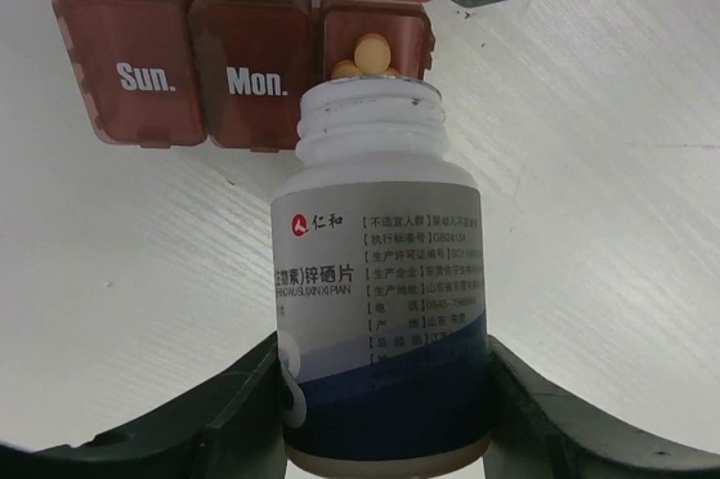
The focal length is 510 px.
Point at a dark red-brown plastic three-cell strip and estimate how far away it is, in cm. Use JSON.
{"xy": [175, 65], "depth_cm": 12.0}
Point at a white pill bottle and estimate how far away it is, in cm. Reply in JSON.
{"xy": [379, 245], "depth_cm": 9.8}
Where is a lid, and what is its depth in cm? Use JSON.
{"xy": [121, 19], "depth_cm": 11.3}
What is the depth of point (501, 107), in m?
0.16
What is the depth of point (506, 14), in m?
0.14
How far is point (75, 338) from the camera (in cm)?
19.0
